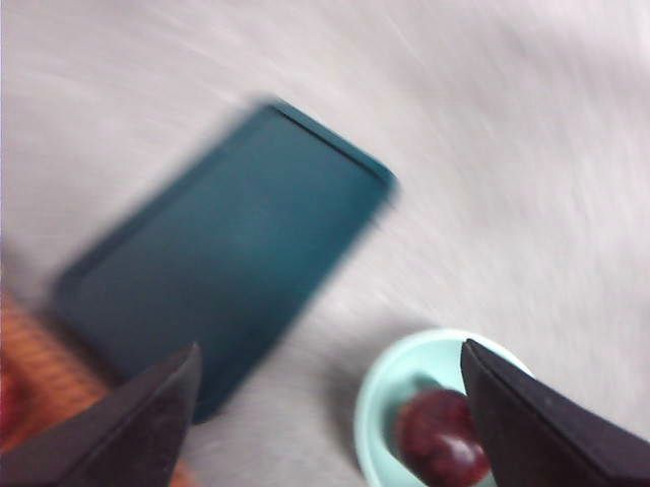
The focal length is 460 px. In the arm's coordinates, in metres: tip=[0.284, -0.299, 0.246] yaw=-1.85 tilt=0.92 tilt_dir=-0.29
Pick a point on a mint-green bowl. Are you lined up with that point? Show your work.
Mint-green bowl: pixel (423, 359)
Going straight down, the gripper lands at: (333, 462)
Gap right in the image ≈ 0.068 m
Gap up in the image ≈ 0.068 m
Image right, in the arm's axes = (cos(yaw), sin(yaw)) = (cos(-1.85), sin(-1.85)) = (-0.276, -0.961)
Image up, in the arm's axes = (-sin(yaw), cos(yaw)) = (0.961, -0.276)
Move = gap right * image right + gap up * image up = 0.068 * (-0.276, -0.961) + 0.068 * (0.961, -0.276) = (0.047, -0.084) m
New position = tip + move = (0.284, -0.299) + (0.047, -0.084) = (0.331, -0.383) m
Distance to move = sqrt(0.047^2 + (-0.084)^2) = 0.096 m
Lined up (within 0.02 m)? 0.096 >= 0.02, so no
